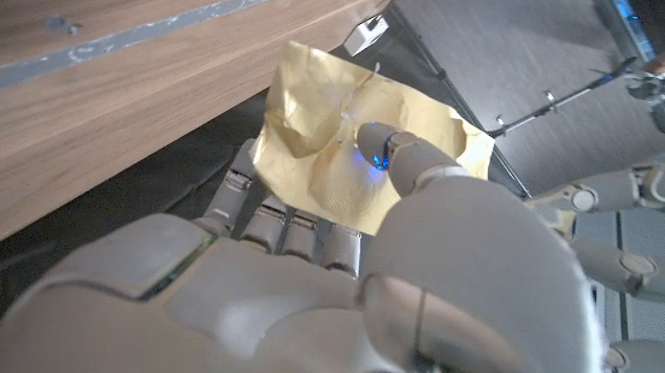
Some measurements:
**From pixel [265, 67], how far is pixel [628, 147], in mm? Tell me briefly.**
From pixel [265, 67] to pixel [628, 147] it is 2200 millimeters.

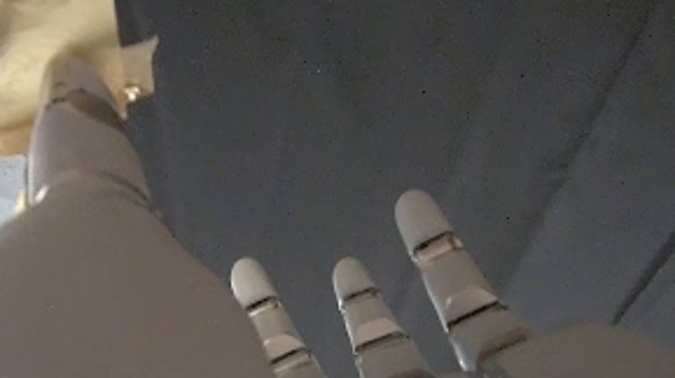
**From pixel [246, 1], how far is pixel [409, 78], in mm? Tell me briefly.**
From pixel [246, 1] to pixel [409, 78] it is 224 millimeters.

